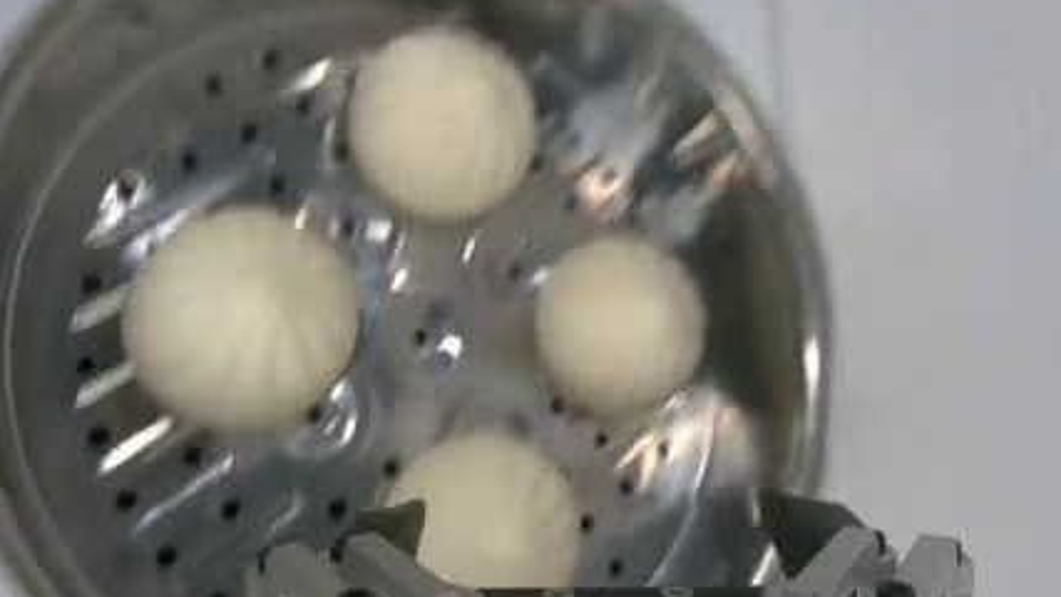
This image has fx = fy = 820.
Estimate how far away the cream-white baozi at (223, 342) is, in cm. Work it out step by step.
Physical size ≈ 7.3 cm
Edge pixels: (170, 407), (313, 235)
Apparent size = √((313 - 170)² + (407 - 235)²) = 224 px
Depth = focal length × physical size / apparent size = 820 × 7.3 / 224 = 26.7 cm
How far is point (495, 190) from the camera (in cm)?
33.2
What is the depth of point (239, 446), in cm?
29.3
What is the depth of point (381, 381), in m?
0.320
